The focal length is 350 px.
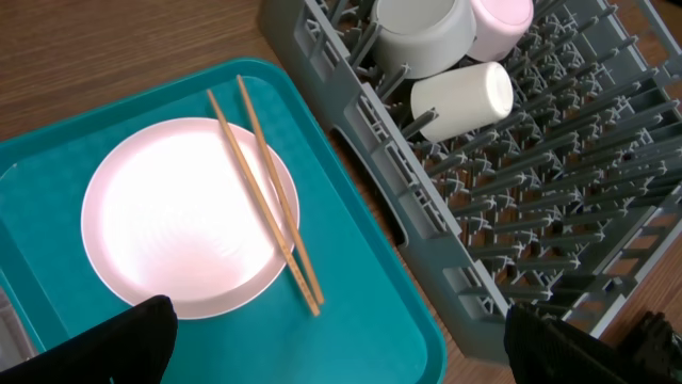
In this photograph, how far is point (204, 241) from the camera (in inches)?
12.99

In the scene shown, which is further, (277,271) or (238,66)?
(238,66)

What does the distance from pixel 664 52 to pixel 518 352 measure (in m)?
0.727

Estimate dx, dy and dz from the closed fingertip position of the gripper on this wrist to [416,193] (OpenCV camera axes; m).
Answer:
(0.073, -0.033, 0.242)

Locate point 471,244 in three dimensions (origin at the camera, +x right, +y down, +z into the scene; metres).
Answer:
(0.156, 0.063, 0.417)

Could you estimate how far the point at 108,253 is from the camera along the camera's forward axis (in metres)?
0.297

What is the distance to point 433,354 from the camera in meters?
0.377

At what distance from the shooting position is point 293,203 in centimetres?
34.8

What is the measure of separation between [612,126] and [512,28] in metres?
0.273

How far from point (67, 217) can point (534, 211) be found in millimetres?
509

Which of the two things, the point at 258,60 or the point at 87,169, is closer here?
the point at 87,169

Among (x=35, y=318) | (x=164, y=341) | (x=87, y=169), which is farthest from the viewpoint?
(x=87, y=169)

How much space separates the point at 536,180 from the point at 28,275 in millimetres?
555

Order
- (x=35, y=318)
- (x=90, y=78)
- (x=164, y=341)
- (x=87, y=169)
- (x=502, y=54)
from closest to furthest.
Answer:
(x=164, y=341)
(x=35, y=318)
(x=87, y=169)
(x=90, y=78)
(x=502, y=54)

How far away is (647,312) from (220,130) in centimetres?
62.3

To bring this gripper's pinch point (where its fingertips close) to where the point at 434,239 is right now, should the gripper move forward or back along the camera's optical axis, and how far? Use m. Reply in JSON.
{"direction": "forward", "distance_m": 0.241}

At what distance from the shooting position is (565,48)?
53.4 cm

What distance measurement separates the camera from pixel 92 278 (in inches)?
11.76

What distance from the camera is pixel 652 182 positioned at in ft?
1.632

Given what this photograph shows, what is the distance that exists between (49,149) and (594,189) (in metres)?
0.664

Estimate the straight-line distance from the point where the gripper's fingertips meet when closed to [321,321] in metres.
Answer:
0.274

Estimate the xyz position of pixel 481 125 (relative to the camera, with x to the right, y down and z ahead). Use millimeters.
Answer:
(145, -70, 359)

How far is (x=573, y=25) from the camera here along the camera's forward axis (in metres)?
0.551

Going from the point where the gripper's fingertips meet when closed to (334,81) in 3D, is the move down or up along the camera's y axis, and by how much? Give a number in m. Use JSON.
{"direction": "up", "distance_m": 0.143}

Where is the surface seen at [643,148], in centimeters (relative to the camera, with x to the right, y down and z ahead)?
(47.5, -6.9, 54.0)

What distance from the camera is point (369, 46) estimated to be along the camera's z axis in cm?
36.9

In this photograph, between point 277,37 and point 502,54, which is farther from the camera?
point 502,54
